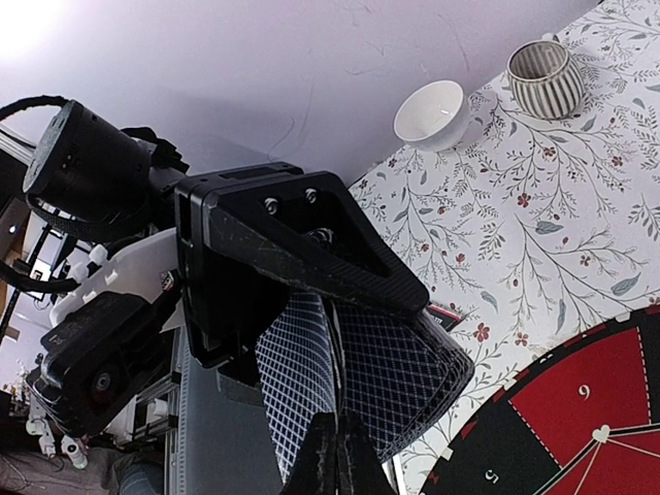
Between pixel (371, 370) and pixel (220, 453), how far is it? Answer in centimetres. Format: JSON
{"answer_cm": 58}
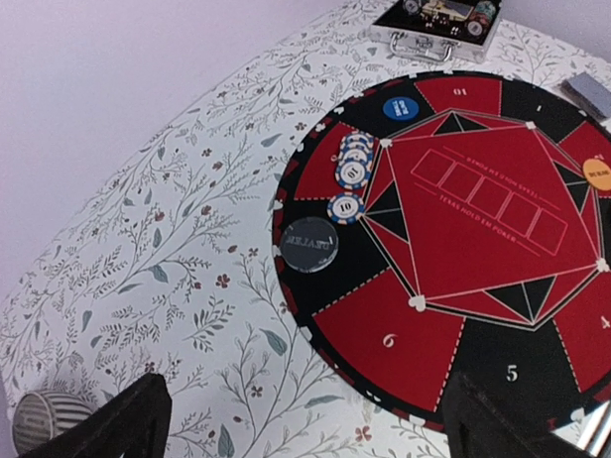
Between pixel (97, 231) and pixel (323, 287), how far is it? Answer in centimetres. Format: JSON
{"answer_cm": 36}
